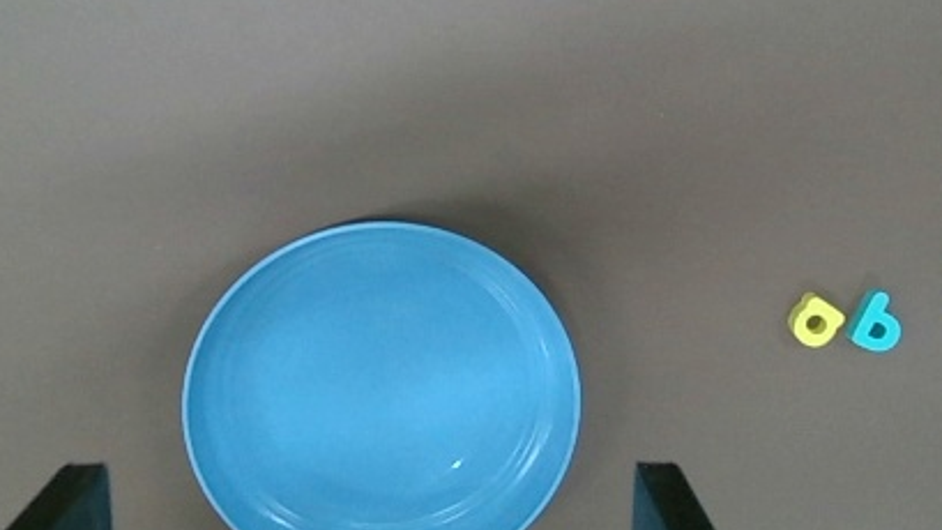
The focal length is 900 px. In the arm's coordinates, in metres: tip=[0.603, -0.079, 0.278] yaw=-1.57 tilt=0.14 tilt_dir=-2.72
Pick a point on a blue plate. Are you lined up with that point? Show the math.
Blue plate: at (381, 388)
Going straight down, the gripper lands at: (375, 148)
Gap right in the image ≈ -0.001 m
Gap up in the image ≈ -0.126 m
Image right, in the arm's axes = (cos(yaw), sin(yaw)) = (cos(-1.57), sin(-1.57)) = (0.001, -1.000)
Image up, in the arm's axes = (-sin(yaw), cos(yaw)) = (1.000, 0.001)
Move = gap right × image right + gap up × image up = -0.001 × (0.001, -1.000) + (-0.126) × (1.000, 0.001) = (-0.126, 0.001) m
Target = tip + move = (0.603, -0.079) + (-0.126, 0.001) = (0.477, -0.078) m
Distance to move = √((-0.126)² + 0.001²) = 0.126 m
Lined up (within 0.02 m)? 0.126 ≥ 0.02, so no
